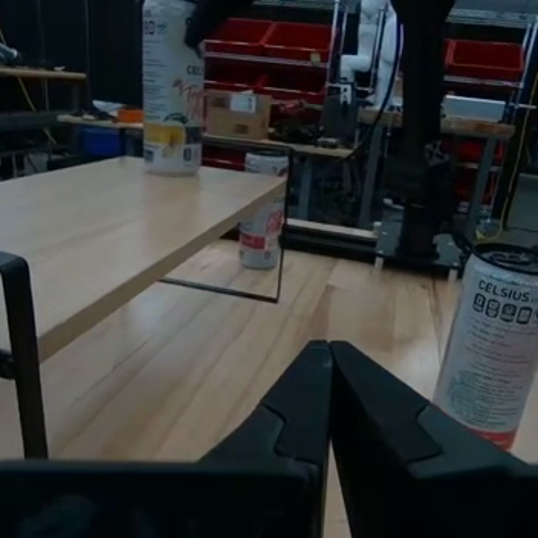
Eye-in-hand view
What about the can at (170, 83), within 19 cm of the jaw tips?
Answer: No.
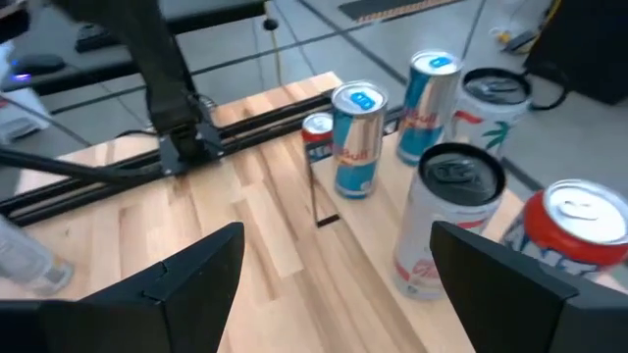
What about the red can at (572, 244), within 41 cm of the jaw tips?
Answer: Yes.
